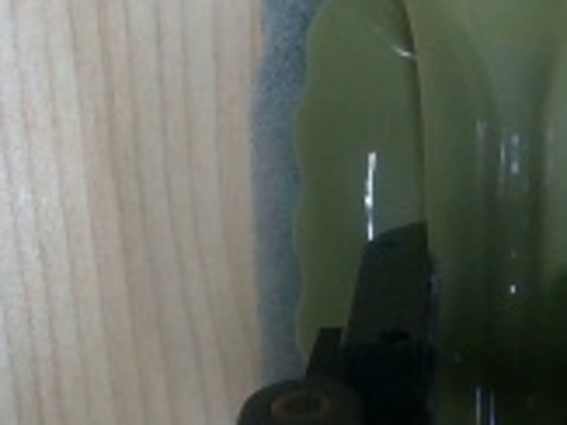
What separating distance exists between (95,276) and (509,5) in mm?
114

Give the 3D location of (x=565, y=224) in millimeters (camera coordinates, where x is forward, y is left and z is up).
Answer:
(89, -35, -1)

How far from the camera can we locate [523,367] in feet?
0.29

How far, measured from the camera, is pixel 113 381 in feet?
0.58

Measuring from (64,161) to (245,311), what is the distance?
5.1cm

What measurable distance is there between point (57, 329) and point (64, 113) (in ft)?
0.15

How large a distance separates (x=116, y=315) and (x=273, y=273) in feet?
0.12

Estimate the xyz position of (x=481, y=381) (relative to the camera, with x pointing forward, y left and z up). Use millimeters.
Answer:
(90, -25, -21)

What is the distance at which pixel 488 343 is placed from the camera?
90mm

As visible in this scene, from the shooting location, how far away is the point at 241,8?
17.2 centimetres

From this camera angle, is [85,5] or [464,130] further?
[85,5]

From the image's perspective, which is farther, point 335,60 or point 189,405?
point 189,405

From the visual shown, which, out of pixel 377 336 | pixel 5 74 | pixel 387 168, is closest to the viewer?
pixel 377 336

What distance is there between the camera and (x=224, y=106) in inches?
6.87

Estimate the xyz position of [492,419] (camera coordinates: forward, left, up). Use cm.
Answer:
(9.0, -2.6, -2.6)

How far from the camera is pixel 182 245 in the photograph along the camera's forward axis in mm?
177

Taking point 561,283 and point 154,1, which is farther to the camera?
point 154,1

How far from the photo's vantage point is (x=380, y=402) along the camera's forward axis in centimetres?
7.5

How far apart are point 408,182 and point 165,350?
97mm

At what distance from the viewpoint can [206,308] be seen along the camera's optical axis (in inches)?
7.09

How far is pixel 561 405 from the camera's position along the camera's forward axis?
8.8 centimetres

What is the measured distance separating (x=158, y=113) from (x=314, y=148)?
67 millimetres

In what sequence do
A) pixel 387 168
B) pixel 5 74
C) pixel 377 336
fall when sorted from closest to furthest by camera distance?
1. pixel 377 336
2. pixel 387 168
3. pixel 5 74
